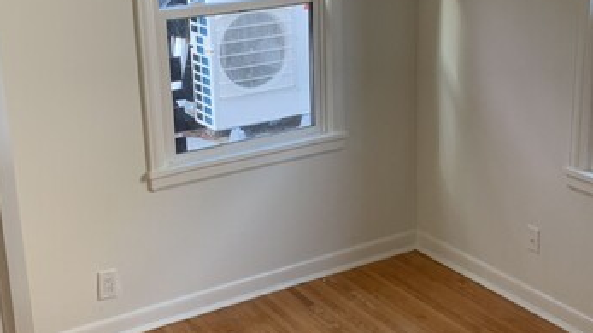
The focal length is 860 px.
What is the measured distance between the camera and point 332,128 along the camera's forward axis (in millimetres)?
3950

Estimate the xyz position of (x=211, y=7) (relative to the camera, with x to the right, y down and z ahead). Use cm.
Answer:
(-35, -65, 348)

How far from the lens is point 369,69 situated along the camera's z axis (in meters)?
3.95

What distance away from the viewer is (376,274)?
4.13 metres

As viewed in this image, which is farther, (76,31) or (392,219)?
(392,219)

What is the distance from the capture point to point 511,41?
3556mm

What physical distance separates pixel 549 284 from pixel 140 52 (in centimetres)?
194

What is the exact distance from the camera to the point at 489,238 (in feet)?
12.9

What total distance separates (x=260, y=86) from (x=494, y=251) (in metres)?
1.29

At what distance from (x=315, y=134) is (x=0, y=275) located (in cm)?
298

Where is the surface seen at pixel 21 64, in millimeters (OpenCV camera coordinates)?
(-997, -371, 3088)

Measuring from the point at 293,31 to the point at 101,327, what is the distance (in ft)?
4.89

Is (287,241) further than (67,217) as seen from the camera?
Yes

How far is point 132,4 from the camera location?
325 centimetres

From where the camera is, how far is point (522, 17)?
348 centimetres

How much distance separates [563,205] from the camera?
11.5 feet

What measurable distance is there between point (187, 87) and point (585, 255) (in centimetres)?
173

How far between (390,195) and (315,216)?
1.42 ft

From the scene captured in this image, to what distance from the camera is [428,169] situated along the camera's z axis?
421 cm

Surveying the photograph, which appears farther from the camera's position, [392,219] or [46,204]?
[392,219]

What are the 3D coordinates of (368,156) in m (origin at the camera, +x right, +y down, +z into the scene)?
(0.34, -0.05, 4.10)
